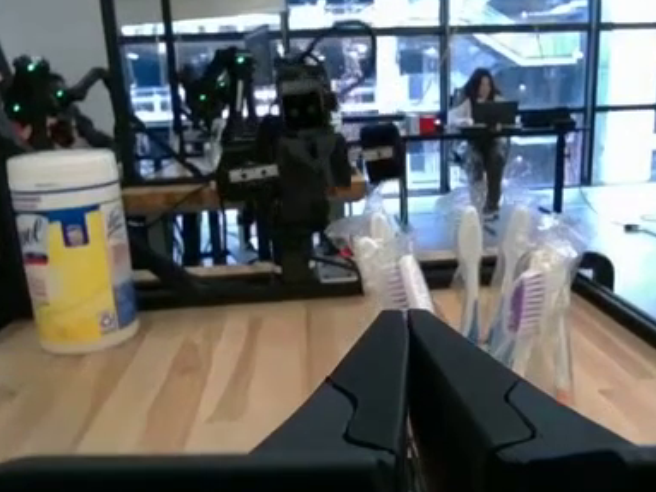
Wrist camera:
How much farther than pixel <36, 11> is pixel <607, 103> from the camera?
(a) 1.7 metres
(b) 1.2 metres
b
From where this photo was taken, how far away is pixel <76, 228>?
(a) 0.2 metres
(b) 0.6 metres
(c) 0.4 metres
b
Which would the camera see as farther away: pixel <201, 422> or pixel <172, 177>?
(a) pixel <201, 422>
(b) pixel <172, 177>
b
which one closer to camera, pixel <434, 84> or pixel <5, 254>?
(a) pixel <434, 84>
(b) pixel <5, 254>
b
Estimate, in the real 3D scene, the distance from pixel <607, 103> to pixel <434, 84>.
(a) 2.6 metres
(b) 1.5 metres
b
